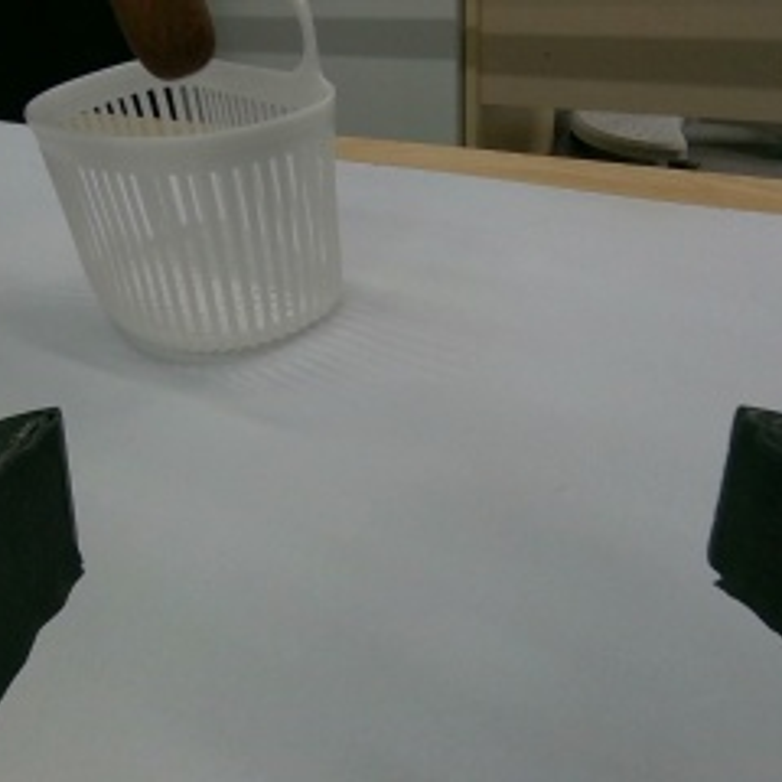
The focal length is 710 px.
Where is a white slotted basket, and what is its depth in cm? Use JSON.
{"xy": [190, 158], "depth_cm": 24.2}
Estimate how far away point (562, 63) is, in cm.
134.2
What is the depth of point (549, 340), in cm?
28.5
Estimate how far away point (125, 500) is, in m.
0.24
